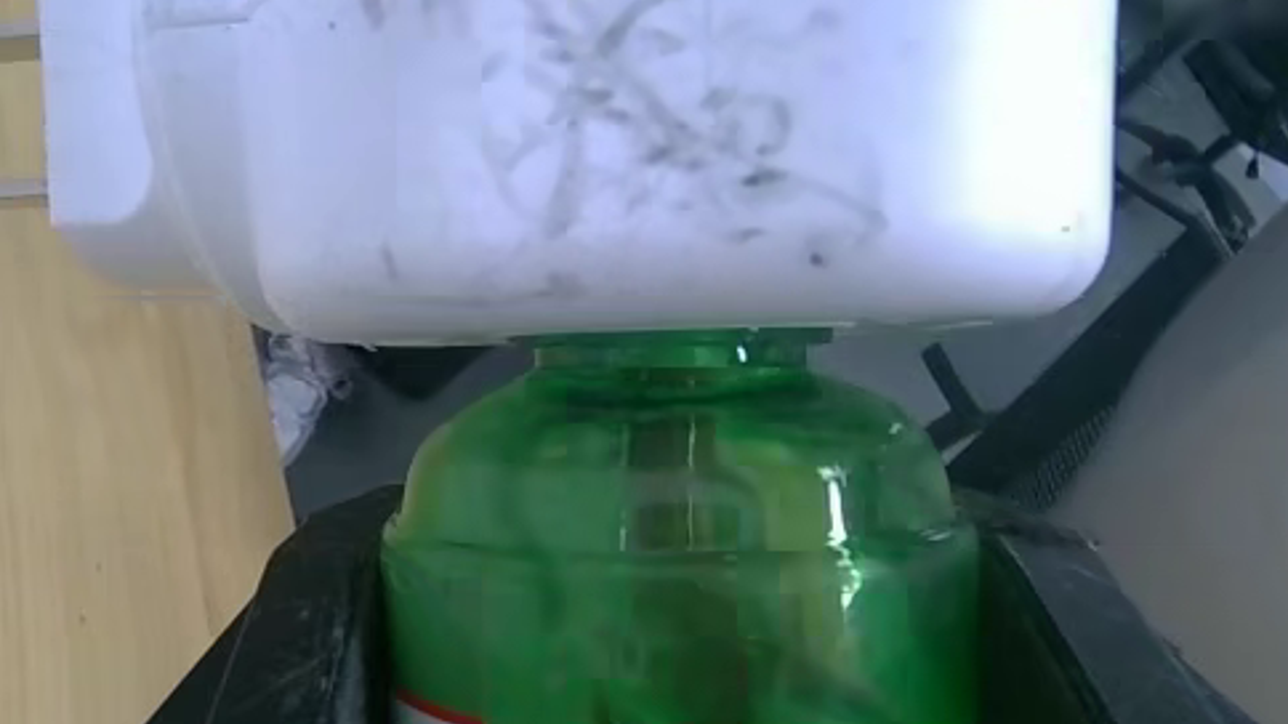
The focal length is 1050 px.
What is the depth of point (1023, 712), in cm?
6.8
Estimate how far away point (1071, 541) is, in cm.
7.6
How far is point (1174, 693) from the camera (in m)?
0.063
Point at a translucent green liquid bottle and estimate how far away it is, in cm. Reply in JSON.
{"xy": [682, 557], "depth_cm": 6.5}
